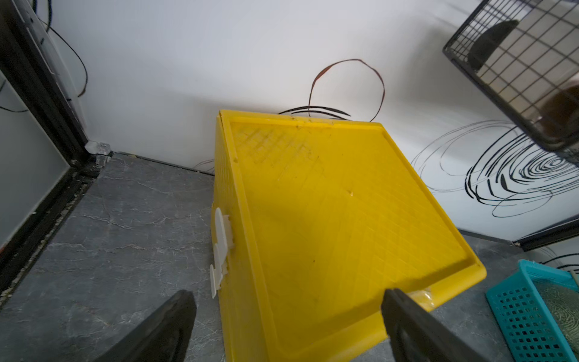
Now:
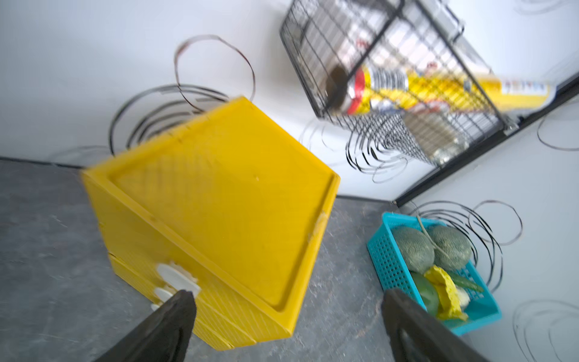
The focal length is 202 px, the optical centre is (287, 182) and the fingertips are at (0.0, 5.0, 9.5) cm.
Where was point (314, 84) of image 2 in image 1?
[528, 106]
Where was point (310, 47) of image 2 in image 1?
[515, 61]
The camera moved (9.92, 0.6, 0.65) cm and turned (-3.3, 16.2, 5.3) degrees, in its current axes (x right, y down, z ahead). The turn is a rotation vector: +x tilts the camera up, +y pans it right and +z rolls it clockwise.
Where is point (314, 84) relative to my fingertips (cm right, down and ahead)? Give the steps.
In image 1: (528, 106)
Lens distortion: small
Corrected for the turn = (528, 106) rotated by (3.3, -16.2, -5.3) degrees = (420, 96)
Parallax in x = 420 - 314 = 106 px
Pixels from centre = 420 - 287 = 133 px
Depth = (focal length · move right - pixels from centre · move ahead) / parallax = (202 · 9.92 - 133 · 0.65) / 106 = (2003.84 - 86.45) / 106 = 1917.39 / 106 = 18.1 cm
Right of the camera ≈ 2.4 cm
Down from the camera ≈ -8.2 cm
Offset = (right, down, depth) - fingertips = (2.4, -8.2, 18.1) - (0.0, 5.0, 9.5) = (2.4, -13.2, 8.6) cm
Between the fingers? no
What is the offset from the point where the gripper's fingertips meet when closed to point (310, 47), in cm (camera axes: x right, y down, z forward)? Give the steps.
In image 1: (515, 61)
Lens distortion: small
Corrected for the turn = (515, 61) rotated by (3.3, -16.2, -5.3) degrees = (410, 58)
Parallax in x = 410 - 310 = 100 px
Pixels from centre = 410 - 287 = 123 px
Depth = (focal length · move right - pixels from centre · move ahead) / parallax = (202 · 9.92 - 123 · 0.65) / 100 = (2003.84 - 79.95) / 100 = 1923.89 / 100 = 19.2 cm
Right of the camera ≈ 2.2 cm
Down from the camera ≈ -12.0 cm
Offset = (right, down, depth) - fingertips = (2.2, -12.0, 19.2) - (0.0, 5.0, 9.5) = (2.2, -17.0, 9.7) cm
Between the fingers? no
